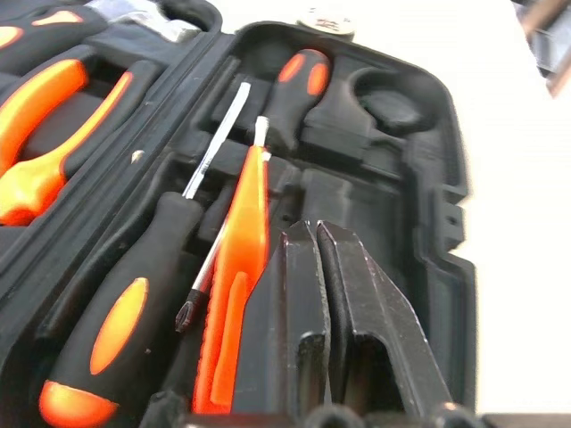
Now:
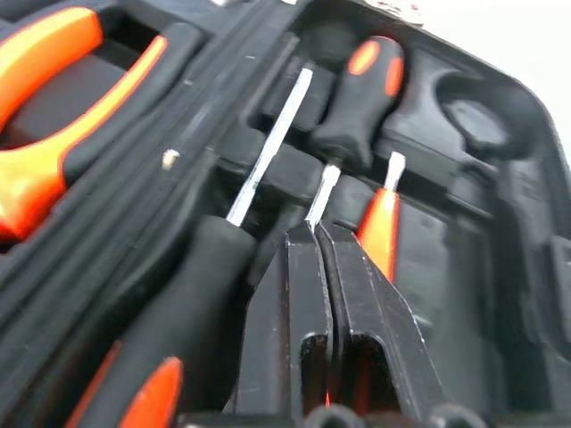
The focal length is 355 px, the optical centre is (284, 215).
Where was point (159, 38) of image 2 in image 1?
[126, 74]
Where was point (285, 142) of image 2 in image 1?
[228, 138]
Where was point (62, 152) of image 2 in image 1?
[62, 159]
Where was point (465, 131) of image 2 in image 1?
[379, 115]
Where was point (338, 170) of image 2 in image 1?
[269, 154]
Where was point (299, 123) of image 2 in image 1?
[240, 124]
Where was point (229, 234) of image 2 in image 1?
[182, 202]
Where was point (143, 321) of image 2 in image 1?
[123, 259]
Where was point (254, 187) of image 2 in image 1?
[203, 173]
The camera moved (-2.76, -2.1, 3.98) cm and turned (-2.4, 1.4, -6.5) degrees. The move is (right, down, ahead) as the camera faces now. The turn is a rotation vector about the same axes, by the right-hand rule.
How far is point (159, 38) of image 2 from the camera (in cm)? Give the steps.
Same point in image 1: (126, 74)
Lens distortion: small
Corrected for the turn = (126, 74) rotated by (2.4, -1.4, 6.5) degrees = (131, 37)
Parallax in x = 131 − 159 = -28 px
Pixels from centre = 131 − 284 = -153 px
Depth = (focal length × move right − pixels from centre × move ahead) / parallax = (355 × (-2.76) − (-153) × 3.98) / (-28) = (-979.8 − (-608.94)) / (-28) = -370.86 / (-28) = 13.2 cm
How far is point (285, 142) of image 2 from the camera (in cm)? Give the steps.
Same point in image 1: (228, 138)
Lens distortion: small
Corrected for the turn = (228, 138) rotated by (2.4, -1.4, 6.5) degrees = (229, 116)
Parallax in x = 229 − 285 = -56 px
Pixels from centre = 229 − 284 = -55 px
Depth = (focal length × move right − pixels from centre × move ahead) / parallax = (355 × (-2.76) − (-55) × 3.98) / (-56) = (-979.8 − (-218.9)) / (-56) = -760.9 / (-56) = 13.6 cm
